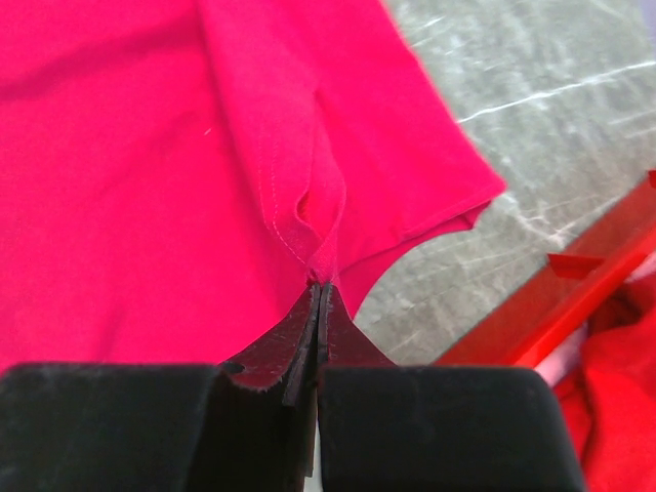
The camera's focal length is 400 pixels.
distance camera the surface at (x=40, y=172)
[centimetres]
Its depth is about 21.2 cm.
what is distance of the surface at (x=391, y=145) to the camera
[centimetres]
Depth: 28.0 cm.
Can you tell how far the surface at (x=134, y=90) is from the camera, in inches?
Approximately 8.9 in.
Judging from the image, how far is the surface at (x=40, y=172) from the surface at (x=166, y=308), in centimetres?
Roughly 9.8 cm.
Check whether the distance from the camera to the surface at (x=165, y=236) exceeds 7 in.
Yes.
